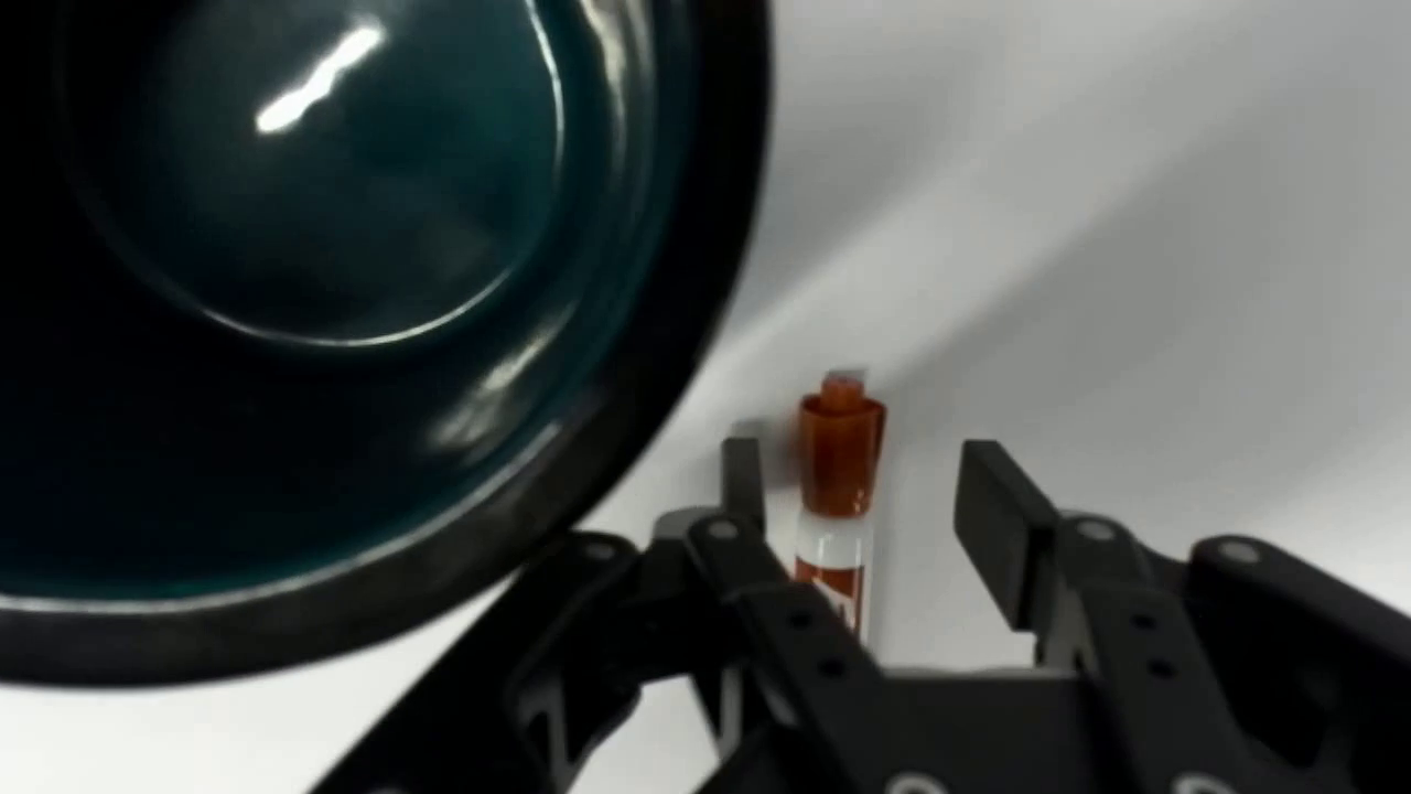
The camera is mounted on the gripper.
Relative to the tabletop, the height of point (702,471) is 0.000 m.
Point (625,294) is 0.087 m above the tabletop.
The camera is 0.164 m above the tabletop.
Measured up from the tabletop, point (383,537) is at 0.087 m.
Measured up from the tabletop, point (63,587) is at 0.087 m.
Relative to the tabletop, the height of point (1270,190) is 0.000 m.
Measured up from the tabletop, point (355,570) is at 0.088 m.
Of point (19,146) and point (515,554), point (19,146) is lower.
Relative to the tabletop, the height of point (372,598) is 0.089 m.
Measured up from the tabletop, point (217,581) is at 0.086 m.
